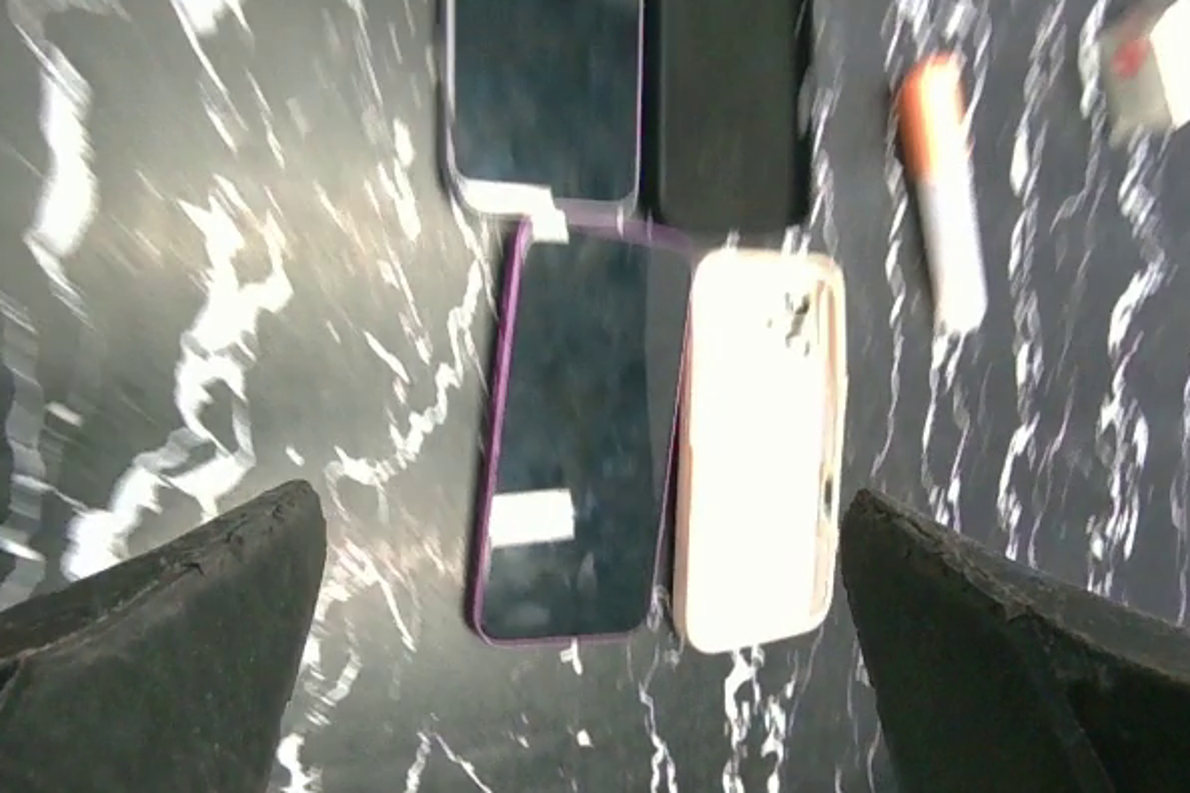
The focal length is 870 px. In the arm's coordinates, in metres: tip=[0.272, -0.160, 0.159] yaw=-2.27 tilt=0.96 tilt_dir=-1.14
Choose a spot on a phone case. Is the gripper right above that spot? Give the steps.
Phone case: at (766, 351)
Where the gripper would land: (352, 442)
Error right in the picture ≈ 0.167 m
Error up in the picture ≈ 0.030 m
Picture right, in the arm's axes = (cos(yaw), sin(yaw)) = (cos(-2.27), sin(-2.27)) = (-0.644, -0.765)
Picture up, in the arm's axes = (-sin(yaw), cos(yaw)) = (0.765, -0.644)
Move = error right × picture right + error up × picture up = 0.167 × (-0.644, -0.765) + 0.030 × (0.765, -0.644) = (-0.085, -0.147) m
New position = tip + move = (0.272, -0.160) + (-0.085, -0.147) = (0.187, -0.307) m
Length of the move = √((-0.085)² + (-0.147)²) = 0.170 m
Lined up (within 0.02 m)? 0.170 ≥ 0.02, so no
